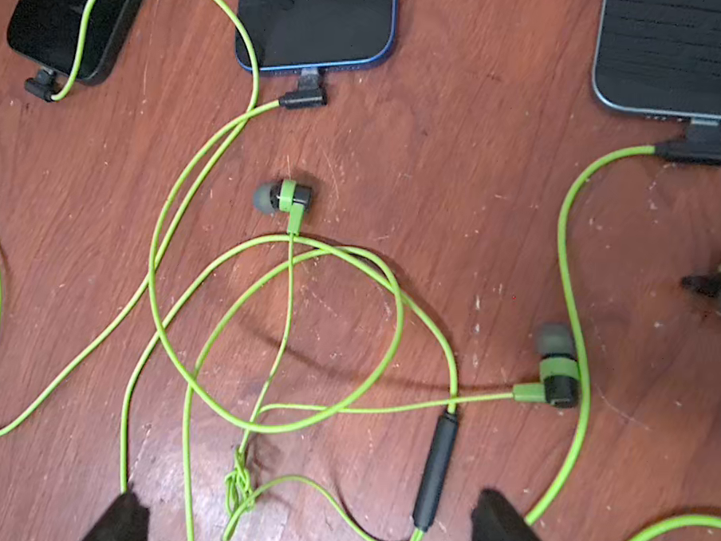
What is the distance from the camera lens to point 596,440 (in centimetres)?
18.4

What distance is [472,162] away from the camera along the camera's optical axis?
0.199 metres

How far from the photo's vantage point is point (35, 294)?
24.2 centimetres

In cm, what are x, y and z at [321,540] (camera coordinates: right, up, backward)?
(-1.5, -8.9, -20.2)

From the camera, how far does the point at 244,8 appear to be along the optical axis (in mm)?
221

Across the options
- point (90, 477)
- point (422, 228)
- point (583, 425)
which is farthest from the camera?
point (90, 477)

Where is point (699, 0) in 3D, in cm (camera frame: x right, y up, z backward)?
(11.2, 8.5, -18.3)

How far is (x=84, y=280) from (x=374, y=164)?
0.140 m

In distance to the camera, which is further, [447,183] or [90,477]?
[90,477]

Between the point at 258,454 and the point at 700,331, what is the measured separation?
0.155 metres

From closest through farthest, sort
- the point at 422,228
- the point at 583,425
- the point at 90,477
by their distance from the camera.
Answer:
1. the point at 583,425
2. the point at 422,228
3. the point at 90,477

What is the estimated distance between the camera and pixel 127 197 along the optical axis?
0.234m

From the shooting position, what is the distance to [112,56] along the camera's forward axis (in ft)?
0.786

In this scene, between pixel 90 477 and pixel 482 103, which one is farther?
pixel 90 477

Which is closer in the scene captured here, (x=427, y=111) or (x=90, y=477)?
(x=427, y=111)

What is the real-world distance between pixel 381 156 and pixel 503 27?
64 mm

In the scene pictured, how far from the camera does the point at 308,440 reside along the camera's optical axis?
206 mm

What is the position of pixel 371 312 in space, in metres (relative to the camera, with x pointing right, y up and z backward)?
(0.003, -0.013, -0.204)

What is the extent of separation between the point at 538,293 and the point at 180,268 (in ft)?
0.464

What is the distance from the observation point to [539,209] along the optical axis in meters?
0.193

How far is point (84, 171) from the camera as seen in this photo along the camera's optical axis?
9.48 inches

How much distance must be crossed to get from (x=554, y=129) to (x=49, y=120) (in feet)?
0.753
